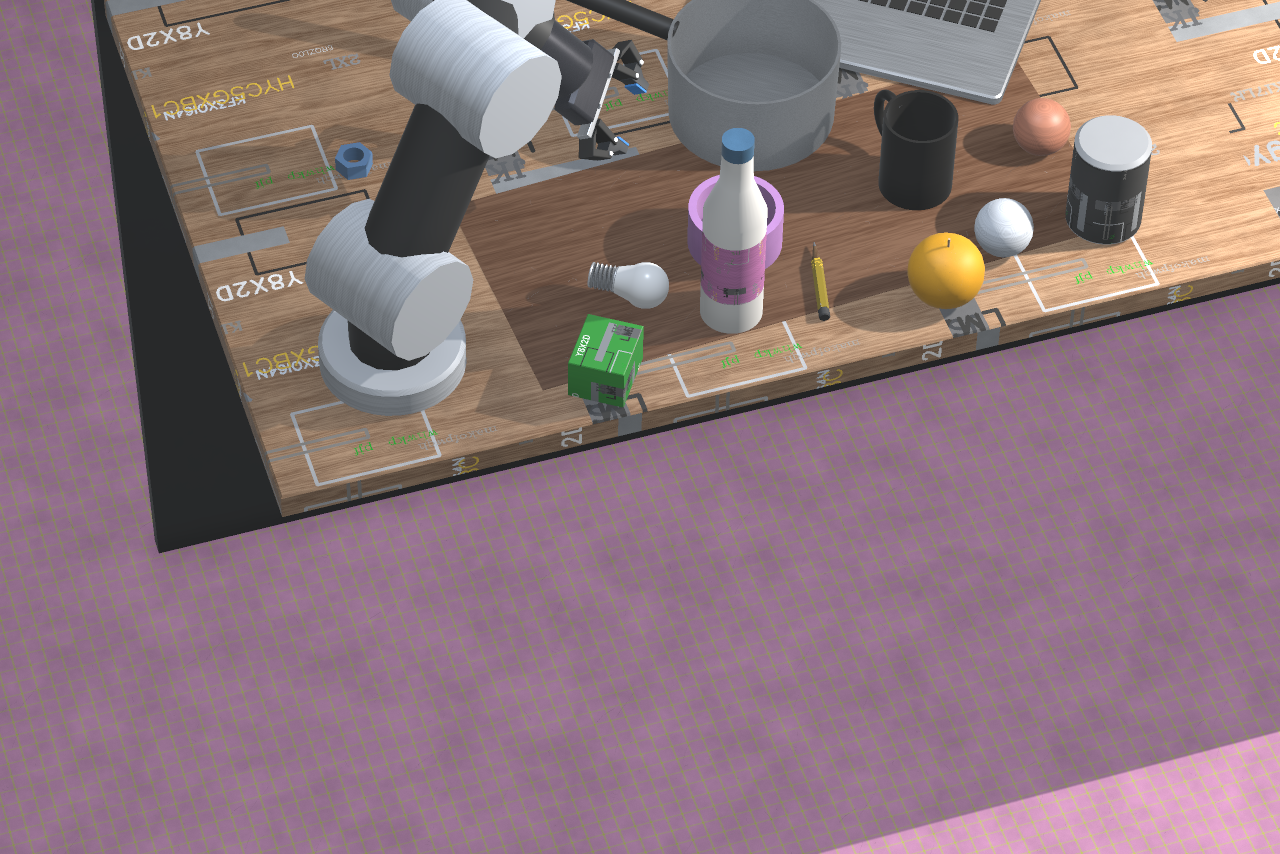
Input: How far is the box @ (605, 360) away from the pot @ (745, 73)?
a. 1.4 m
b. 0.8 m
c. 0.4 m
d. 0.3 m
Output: c
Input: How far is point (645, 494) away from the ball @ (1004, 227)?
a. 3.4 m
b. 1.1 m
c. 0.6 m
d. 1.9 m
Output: b
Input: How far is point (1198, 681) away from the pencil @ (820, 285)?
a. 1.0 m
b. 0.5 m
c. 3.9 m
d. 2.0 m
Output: a
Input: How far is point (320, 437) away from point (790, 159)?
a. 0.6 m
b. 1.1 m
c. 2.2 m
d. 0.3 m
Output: a
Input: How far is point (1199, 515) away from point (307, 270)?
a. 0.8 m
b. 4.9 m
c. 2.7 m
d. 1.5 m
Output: d
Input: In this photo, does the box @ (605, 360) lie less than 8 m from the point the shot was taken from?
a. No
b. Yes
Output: b
